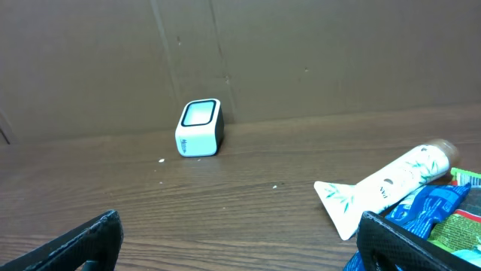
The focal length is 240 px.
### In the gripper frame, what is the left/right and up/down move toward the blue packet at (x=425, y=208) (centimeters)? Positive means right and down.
19.8, 10.7

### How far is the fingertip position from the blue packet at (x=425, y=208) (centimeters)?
26.1

